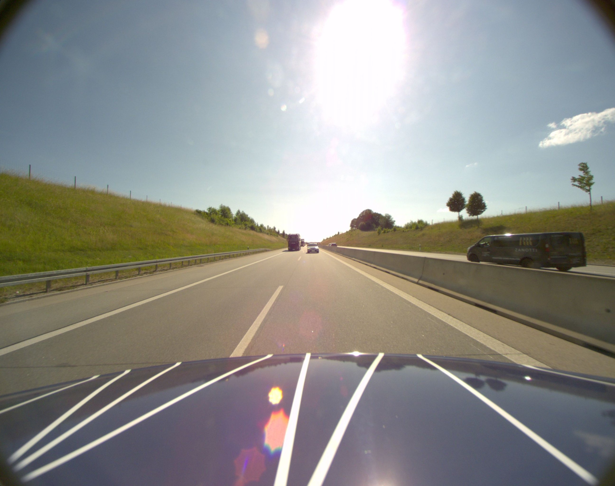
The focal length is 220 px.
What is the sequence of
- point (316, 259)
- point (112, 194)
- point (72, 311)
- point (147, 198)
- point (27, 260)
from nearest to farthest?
point (72, 311) < point (27, 260) < point (316, 259) < point (112, 194) < point (147, 198)

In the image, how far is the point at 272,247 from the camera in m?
60.2

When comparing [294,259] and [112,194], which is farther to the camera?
[112,194]

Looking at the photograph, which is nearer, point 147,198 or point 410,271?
point 410,271

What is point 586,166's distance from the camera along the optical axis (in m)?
21.1

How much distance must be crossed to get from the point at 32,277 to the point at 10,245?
2.94 meters

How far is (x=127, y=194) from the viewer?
29.0m

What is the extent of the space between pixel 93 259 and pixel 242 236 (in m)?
37.2

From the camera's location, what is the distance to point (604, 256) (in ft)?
26.0

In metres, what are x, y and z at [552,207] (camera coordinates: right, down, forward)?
(30.64, -4.69, 27.16)

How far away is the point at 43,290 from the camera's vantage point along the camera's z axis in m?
7.89

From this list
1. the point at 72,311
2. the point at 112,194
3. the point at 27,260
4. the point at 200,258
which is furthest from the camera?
the point at 112,194

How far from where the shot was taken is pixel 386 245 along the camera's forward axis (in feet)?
185

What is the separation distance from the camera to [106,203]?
21367 millimetres

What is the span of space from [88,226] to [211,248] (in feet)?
40.5

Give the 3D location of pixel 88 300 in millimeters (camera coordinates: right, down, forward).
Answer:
(-7399, 1827, 7246)

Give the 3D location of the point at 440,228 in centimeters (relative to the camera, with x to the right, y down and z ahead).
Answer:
(2570, -321, 4211)

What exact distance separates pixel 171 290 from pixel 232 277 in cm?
304

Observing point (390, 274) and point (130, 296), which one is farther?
point (390, 274)

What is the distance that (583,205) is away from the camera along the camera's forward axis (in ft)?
76.2

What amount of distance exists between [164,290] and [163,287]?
2.22ft

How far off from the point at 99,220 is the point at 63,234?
19.4ft

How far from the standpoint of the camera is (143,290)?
8.48m
